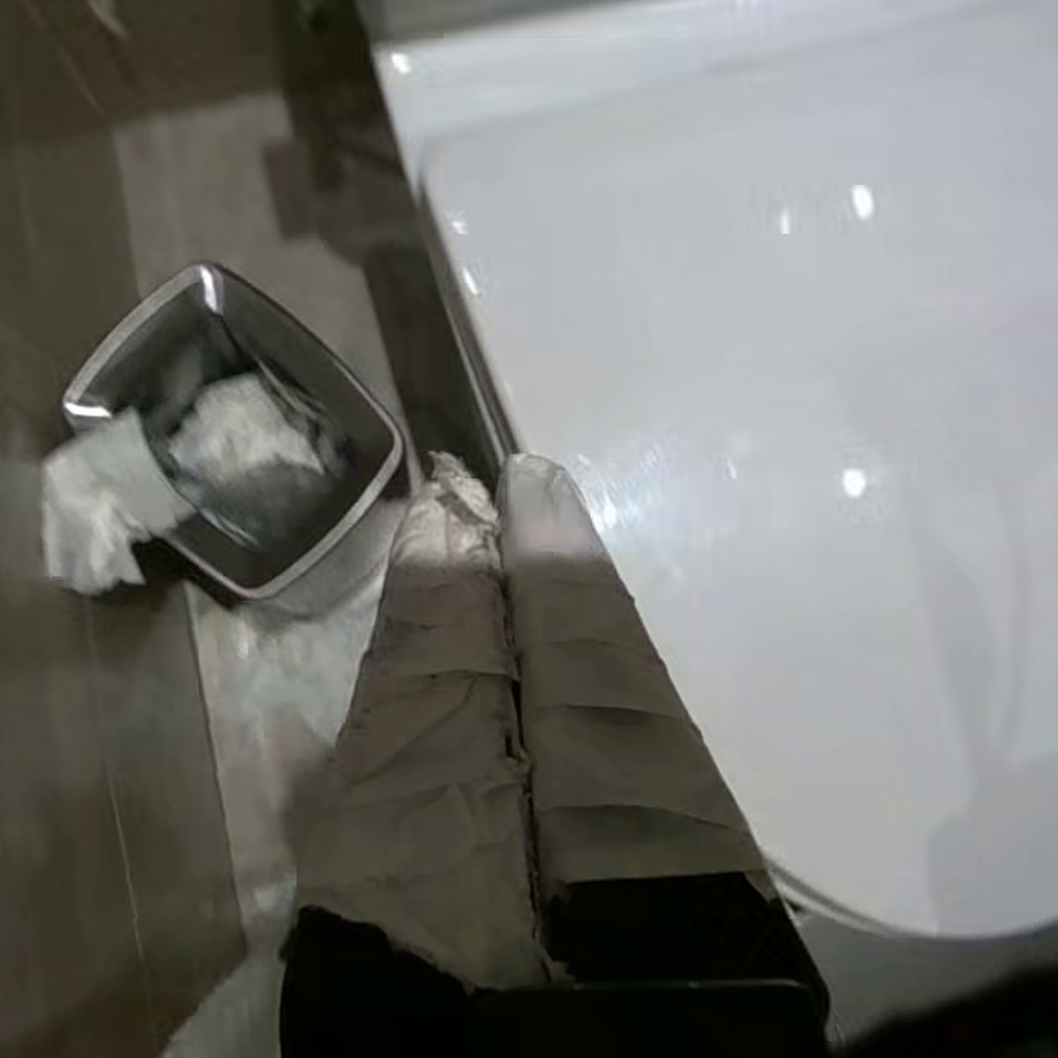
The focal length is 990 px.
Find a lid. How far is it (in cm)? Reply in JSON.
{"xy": [818, 266], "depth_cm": 52.7}
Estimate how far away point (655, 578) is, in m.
0.52
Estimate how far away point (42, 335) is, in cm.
73.0
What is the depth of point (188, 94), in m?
1.02
